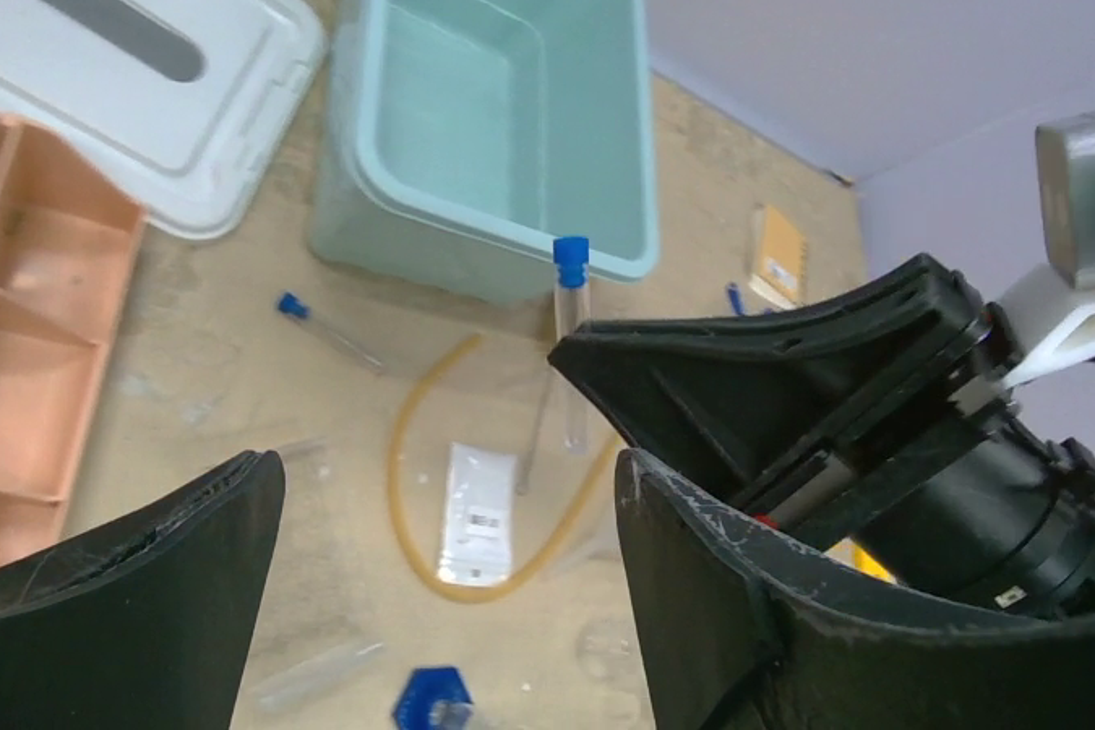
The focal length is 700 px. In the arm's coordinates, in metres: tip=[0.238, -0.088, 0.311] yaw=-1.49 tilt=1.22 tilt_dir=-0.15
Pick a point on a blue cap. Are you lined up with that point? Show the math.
Blue cap: pixel (570, 247)
Spot straight below the gripper: (181, 535)
Offset right in the picture ≈ 0.068 m
Offset up in the picture ≈ 0.086 m
Picture right, in the arm's axes = (cos(yaw), sin(yaw)) = (cos(-1.49), sin(-1.49)) = (0.081, -0.997)
Picture up, in the arm's axes = (-sin(yaw), cos(yaw)) = (0.997, 0.081)
Move = offset right × picture right + offset up × picture up = 0.068 × (0.081, -0.997) + 0.086 × (0.997, 0.081) = (0.091, -0.061) m
Target = tip + move = (0.238, -0.088) + (0.091, -0.061) = (0.329, -0.149) m
Distance to move = √(0.091² + (-0.061)²) = 0.110 m
Lined up (within 0.02 m)? 0.110 ≥ 0.02, so no
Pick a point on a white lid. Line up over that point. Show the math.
White lid: pixel (150, 49)
Spot straight below the gripper: (181, 535)
Offset right in the picture ≈ -0.063 m
Offset up in the picture ≈ 0.291 m
Picture right, in the arm's axes = (cos(yaw), sin(yaw)) = (cos(-1.49), sin(-1.49)) = (0.081, -0.997)
Picture up, in the arm's axes = (-sin(yaw), cos(yaw)) = (0.997, 0.081)
Move = offset right × picture right + offset up × picture up = -0.063 × (0.081, -0.997) + 0.291 × (0.997, 0.081) = (0.285, 0.086) m
Target = tip + move = (0.238, -0.088) + (0.285, 0.086) = (0.523, -0.002) m
Distance to move = √(0.285² + 0.086²) = 0.298 m
Lined up to begin with (within 0.02 m)? 0.298 ≥ 0.02, so no
